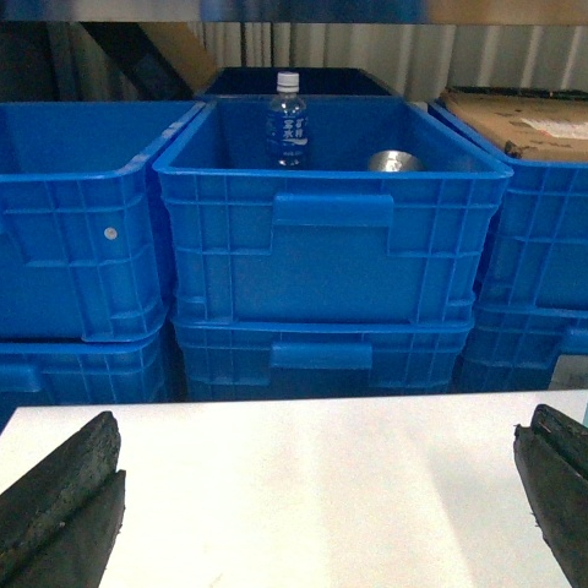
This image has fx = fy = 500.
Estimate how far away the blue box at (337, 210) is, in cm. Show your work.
Physical span ≈ 29.3 cm
Opposite edges: (168, 210), (495, 210)
Span in pixels = 495 - 168 = 327 px
Distance from the camera = focal length * physical span / span in pixels = 500 * 29.3 / 327 = 44.8 cm
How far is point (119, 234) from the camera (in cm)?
41.8
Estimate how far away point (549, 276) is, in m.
0.52
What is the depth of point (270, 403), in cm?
47.6
